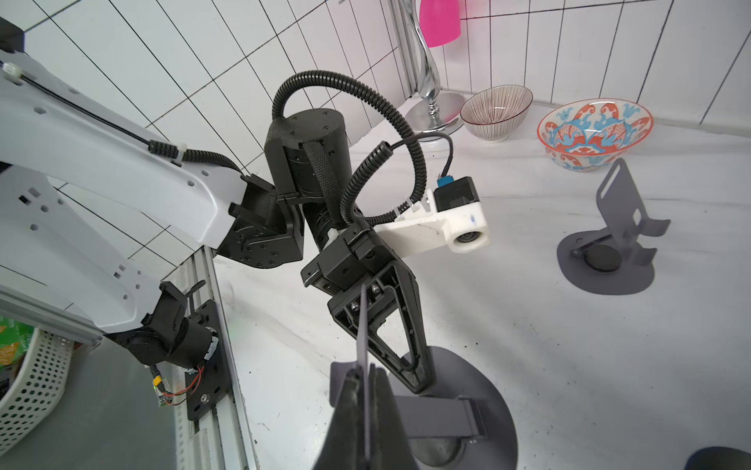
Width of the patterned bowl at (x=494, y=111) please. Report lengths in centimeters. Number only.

12.7

